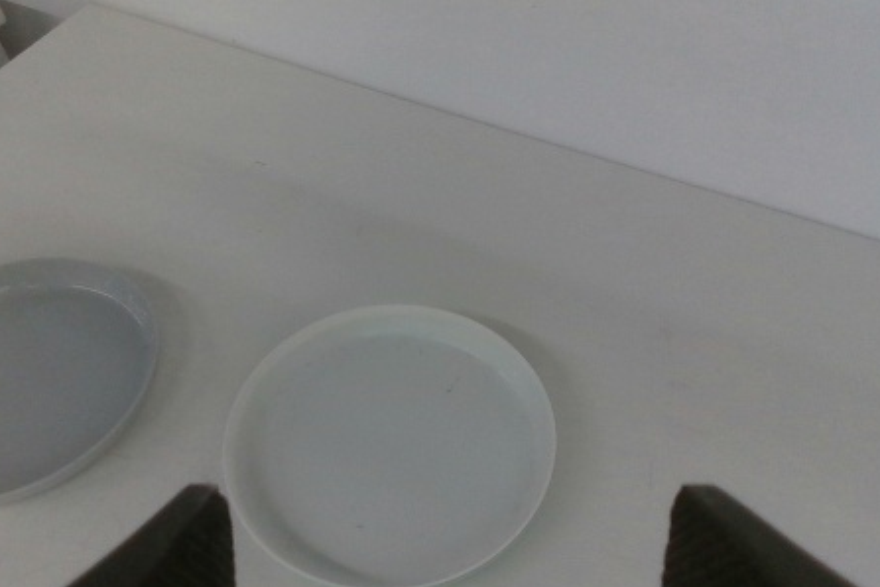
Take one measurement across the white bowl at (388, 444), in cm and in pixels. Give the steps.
Real size ≈ 18.8 cm
Edge pixels: (223, 449), (556, 449)
Size in pixels = 556 − 223 = 333 px
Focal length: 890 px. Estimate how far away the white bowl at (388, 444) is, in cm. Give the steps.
Depth = focal length × real size / size in pixels = 890 × 18.8 / 333 = 50.2 cm
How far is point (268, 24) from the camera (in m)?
0.747
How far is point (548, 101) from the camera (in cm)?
65.2
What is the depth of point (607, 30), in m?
0.585
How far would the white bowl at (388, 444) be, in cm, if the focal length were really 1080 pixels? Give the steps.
Depth = focal length × real size / size in pixels = 1080 × 18.8 / 333 = 61.0 cm
